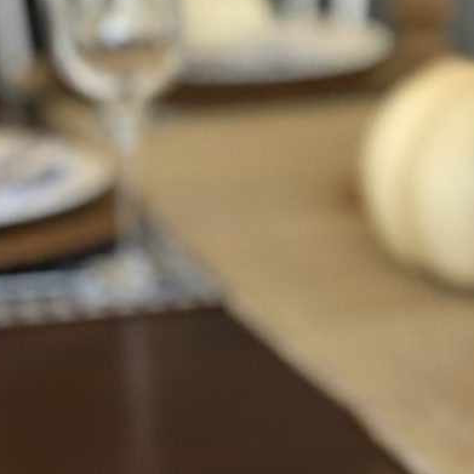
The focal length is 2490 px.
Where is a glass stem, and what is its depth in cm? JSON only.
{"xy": [126, 173], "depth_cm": 137.2}
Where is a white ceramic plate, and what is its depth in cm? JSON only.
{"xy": [292, 55], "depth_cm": 197.7}
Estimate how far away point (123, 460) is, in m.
1.102
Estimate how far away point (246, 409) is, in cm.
116.2
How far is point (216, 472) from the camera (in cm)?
108.3
